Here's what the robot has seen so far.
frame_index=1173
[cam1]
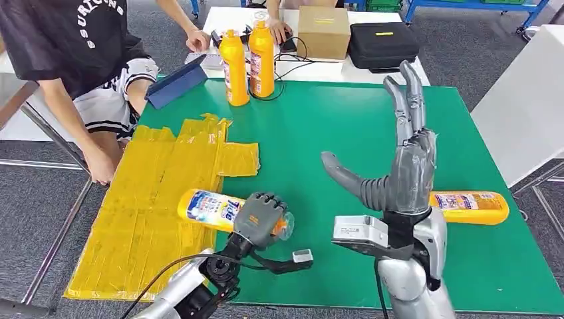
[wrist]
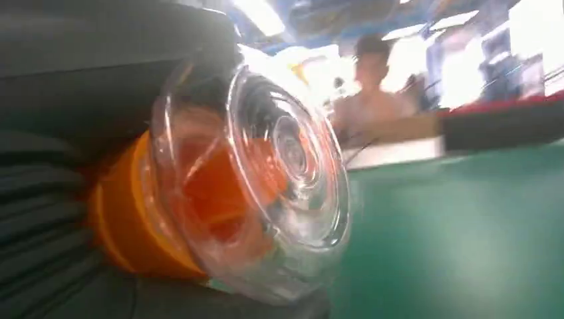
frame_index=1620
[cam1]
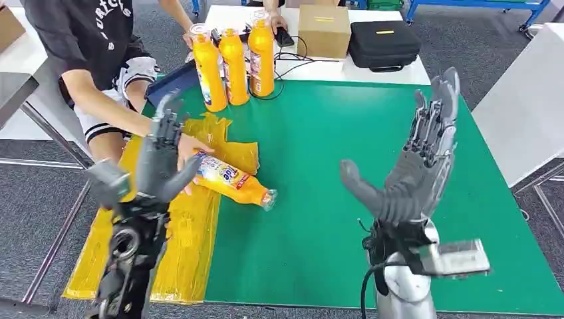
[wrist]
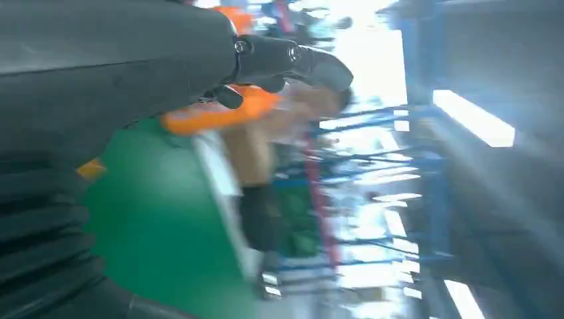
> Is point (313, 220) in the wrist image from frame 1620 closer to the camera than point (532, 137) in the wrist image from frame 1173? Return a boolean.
False
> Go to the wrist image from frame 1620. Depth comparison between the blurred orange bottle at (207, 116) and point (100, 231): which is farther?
blurred orange bottle at (207, 116)
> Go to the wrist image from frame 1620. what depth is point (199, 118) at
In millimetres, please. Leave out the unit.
629
